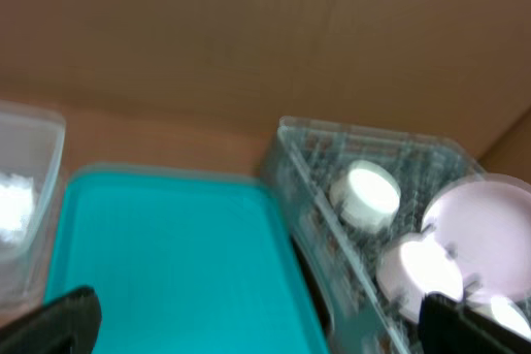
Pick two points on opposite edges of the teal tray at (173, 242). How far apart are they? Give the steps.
Actual span ≈ 30.0 cm
Opposite edges: (51, 270), (298, 270)
Span in pixels = 298 − 51 = 247 px
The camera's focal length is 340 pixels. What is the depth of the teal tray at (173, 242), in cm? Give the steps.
Depth = focal length × actual span / span in pixels = 340 × 30.0 / 247 = 41.3 cm
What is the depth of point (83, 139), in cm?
51.7
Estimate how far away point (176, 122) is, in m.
0.633
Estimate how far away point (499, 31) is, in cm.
66.4
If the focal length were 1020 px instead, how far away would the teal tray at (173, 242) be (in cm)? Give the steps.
Depth = focal length × actual span / span in pixels = 1020 × 30.0 / 247 = 123.9 cm
